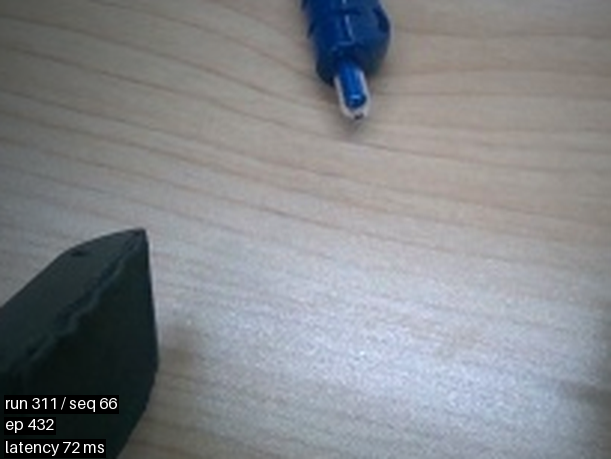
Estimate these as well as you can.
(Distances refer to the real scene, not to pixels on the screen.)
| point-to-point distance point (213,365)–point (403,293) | 33 mm |
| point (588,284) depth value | 107 mm |
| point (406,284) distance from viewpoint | 109 mm |
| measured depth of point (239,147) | 124 mm |
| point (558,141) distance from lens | 121 mm |
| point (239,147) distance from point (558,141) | 61 mm |
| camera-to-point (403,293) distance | 109 mm |
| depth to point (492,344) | 104 mm |
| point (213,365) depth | 105 mm |
